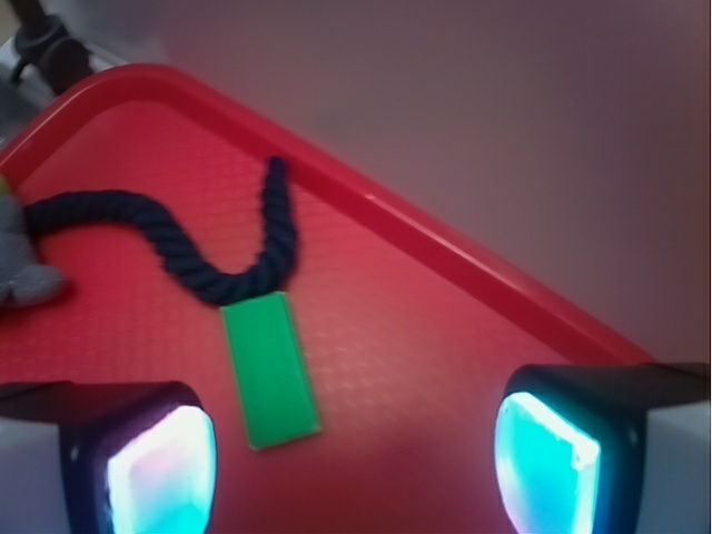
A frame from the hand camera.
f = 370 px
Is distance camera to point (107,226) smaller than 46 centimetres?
yep
